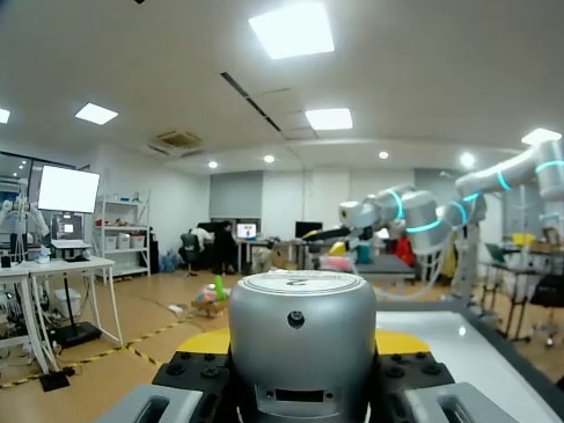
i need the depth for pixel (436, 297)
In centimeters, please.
302.4 cm.
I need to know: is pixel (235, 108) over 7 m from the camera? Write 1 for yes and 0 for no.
0
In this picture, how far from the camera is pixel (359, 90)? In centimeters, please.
250.9 cm.
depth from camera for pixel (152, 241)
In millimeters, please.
4713 mm.
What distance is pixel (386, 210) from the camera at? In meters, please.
0.658 m.
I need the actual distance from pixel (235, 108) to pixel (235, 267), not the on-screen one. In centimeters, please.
358.2 cm.
